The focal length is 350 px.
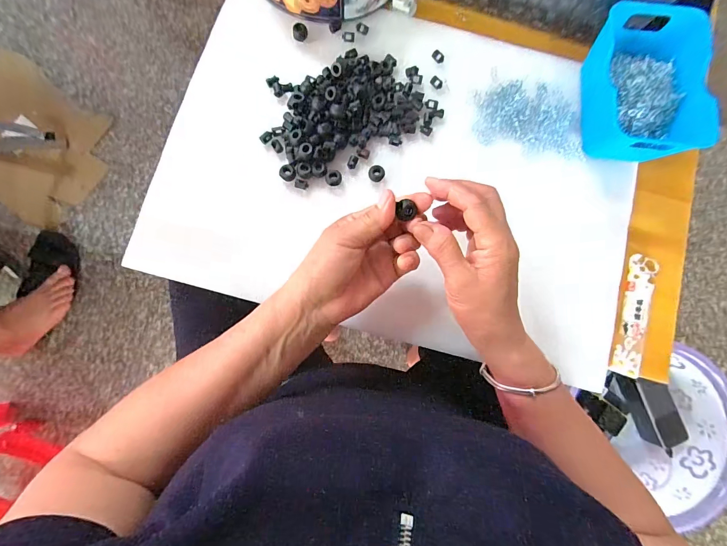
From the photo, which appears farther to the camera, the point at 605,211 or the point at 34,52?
the point at 34,52

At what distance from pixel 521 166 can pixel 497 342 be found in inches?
9.11

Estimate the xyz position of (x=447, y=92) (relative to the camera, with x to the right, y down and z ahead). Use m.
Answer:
(0.098, -0.210, 0.403)

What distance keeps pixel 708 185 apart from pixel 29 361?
1.829 metres

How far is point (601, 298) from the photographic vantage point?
385 mm

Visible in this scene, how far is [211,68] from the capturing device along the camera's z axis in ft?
1.247

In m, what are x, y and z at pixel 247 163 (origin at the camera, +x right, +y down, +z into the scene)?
(-0.129, -0.122, 0.386)

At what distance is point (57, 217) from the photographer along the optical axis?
941 millimetres

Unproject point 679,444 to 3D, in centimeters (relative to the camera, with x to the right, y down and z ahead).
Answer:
(57.9, 31.4, 63.2)

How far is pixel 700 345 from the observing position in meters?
0.889

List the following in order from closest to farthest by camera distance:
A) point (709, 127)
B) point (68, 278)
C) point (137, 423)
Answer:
point (137, 423)
point (709, 127)
point (68, 278)

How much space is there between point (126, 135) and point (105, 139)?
5.9 cm

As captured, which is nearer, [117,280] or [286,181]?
[286,181]

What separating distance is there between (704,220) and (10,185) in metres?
1.908

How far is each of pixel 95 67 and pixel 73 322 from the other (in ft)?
2.325

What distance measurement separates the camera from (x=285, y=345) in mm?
284

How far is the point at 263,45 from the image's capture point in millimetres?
395

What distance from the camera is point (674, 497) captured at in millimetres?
594

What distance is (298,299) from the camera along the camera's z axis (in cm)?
27.8

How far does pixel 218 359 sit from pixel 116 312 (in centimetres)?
79.4

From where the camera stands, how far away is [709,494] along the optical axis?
22.49 inches

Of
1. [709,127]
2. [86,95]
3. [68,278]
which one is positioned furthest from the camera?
[86,95]

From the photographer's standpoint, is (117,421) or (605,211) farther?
(605,211)
